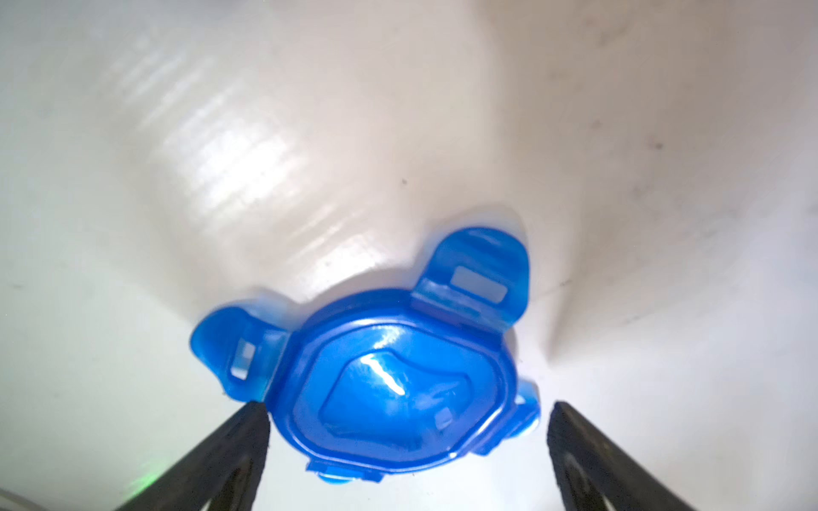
[request] What's the distance from the claw tips to the loose blue lid at pixel 393,389? (in cm)
[reply] The fingertips are 1.0cm from the loose blue lid at pixel 393,389.
